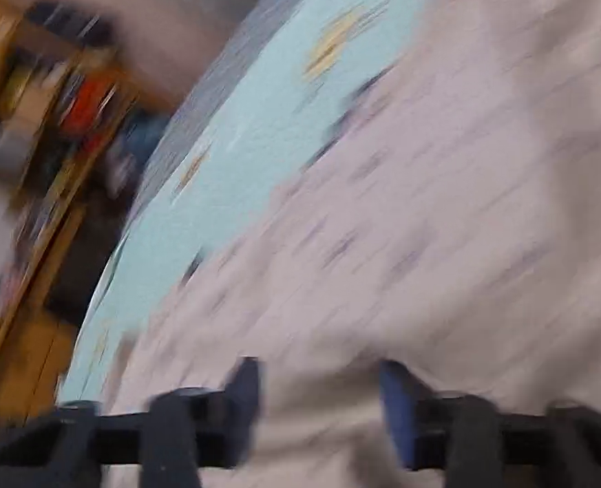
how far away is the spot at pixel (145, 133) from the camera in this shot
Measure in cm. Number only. 247
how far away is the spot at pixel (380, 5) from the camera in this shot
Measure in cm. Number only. 44
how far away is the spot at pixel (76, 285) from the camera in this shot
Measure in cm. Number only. 235
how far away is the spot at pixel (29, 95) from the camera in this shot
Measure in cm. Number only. 229
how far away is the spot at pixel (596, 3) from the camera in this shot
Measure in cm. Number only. 17
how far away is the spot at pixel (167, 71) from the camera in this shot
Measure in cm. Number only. 249
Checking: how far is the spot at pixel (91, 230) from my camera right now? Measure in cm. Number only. 252
